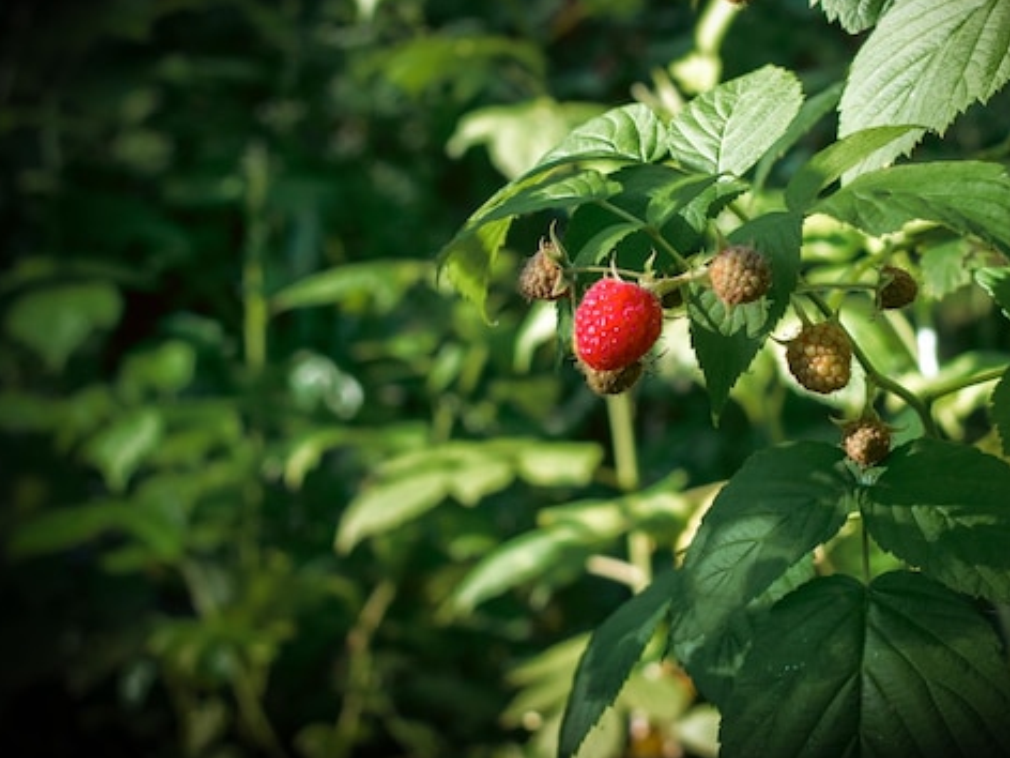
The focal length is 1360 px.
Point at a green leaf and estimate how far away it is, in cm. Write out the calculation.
Location: (756, 538)
Opposite edges: (672, 645), (827, 446)
Size in the image = √((827 − 672)² + (645 − 446)²) = 252 px
Actual size ≈ 5.2 cm
Distance from the camera = focal length × actual size ÷ size in the image = 1360 × 5.2 ÷ 252 = 28.1 cm
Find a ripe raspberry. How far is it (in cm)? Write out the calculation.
Location: (615, 324)
Opposite edges: (583, 360), (647, 290)
Size in the image = √((647 − 583)² + (360 − 290)²) = 95 px
Actual size ≈ 2.0 cm
Distance from the camera = focal length × actual size ÷ size in the image = 1360 × 2.0 ÷ 95 = 28.6 cm
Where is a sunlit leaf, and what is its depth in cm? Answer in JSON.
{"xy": [976, 525], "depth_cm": 27.4}
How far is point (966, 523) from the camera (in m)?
0.275
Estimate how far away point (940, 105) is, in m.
0.288
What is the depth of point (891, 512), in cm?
28.0
